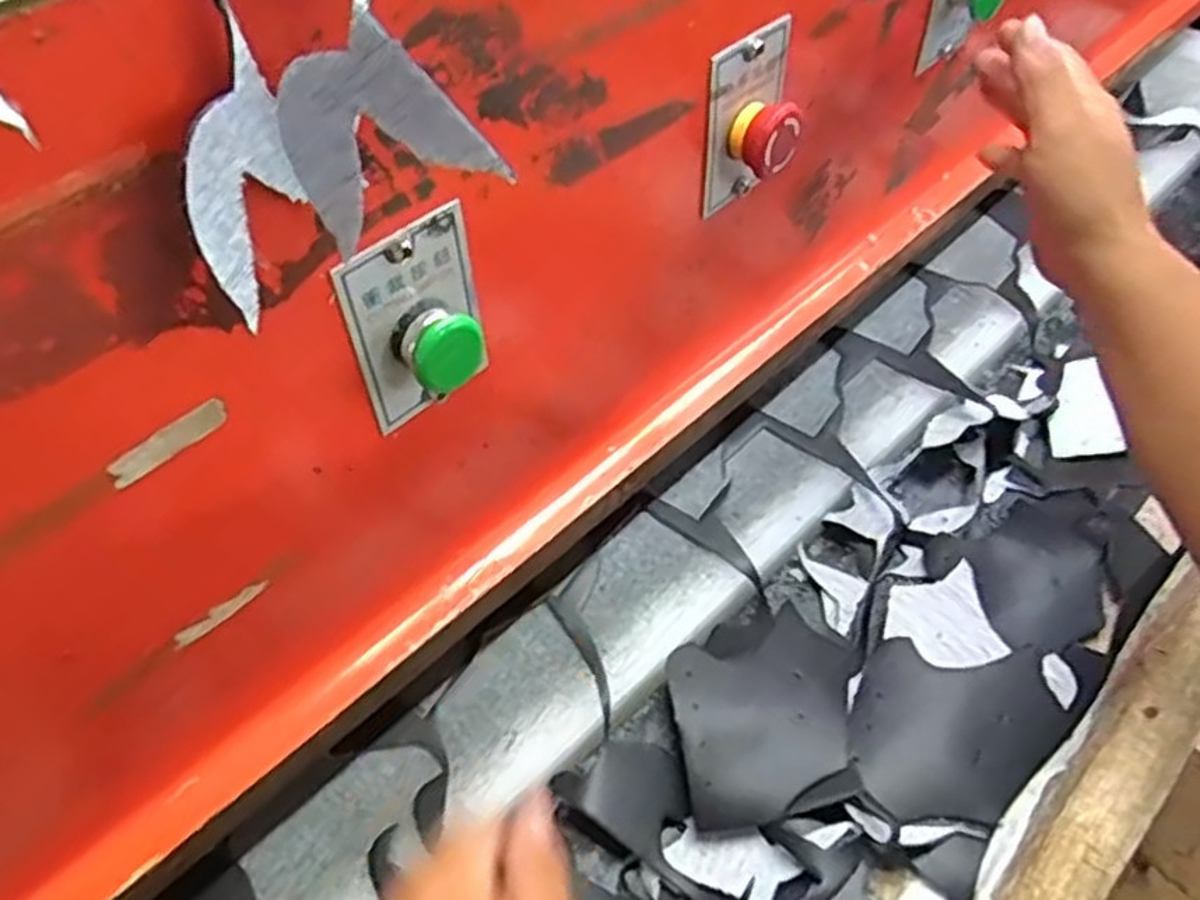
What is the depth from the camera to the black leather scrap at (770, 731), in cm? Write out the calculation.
Edge pixels: (759, 618), (759, 826)
Physical size across the line of sight ≈ 11.9 cm
Size in the image = 826 - 618 = 208 px
Focal length ≈ 900 px
Distance = focal length · physical size / size in the image = 900 · 11.9 / 208 = 51.5 cm
